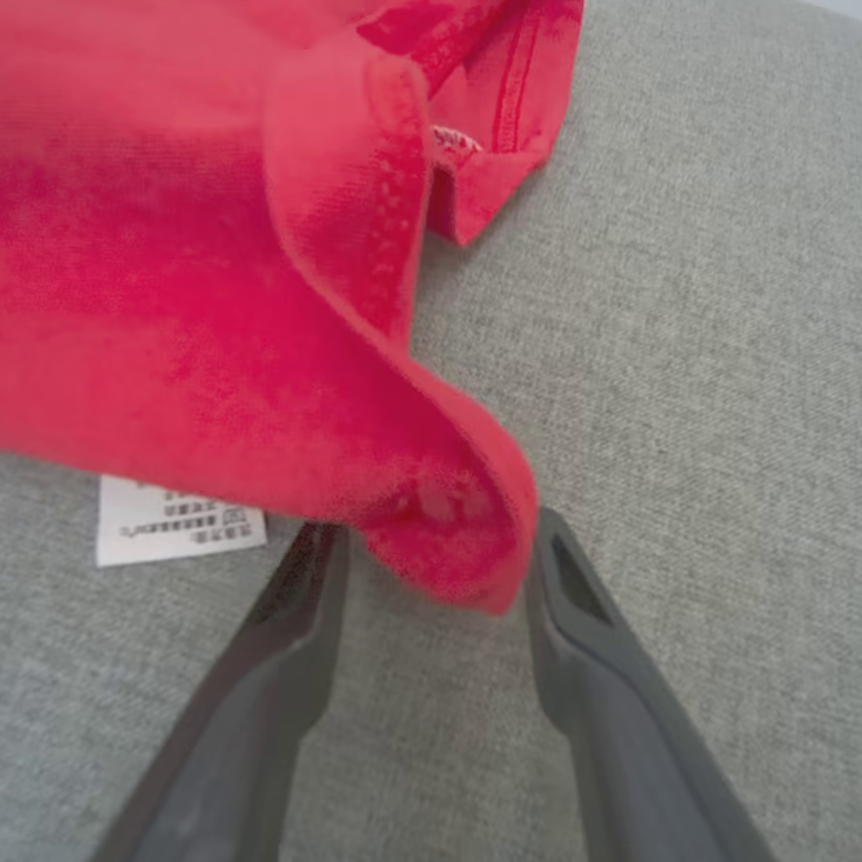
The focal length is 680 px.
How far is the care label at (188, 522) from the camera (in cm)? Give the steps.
Physical size ≈ 2.6 cm
Edges: (97, 522), (265, 522)
Size in the image = 265 - 97 = 168 px
Depth = focal length * physical size / size in the image = 680 * 2.6 / 168 = 10.5 cm
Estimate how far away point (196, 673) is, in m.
0.099
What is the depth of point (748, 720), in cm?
10.3
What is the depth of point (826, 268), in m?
0.153
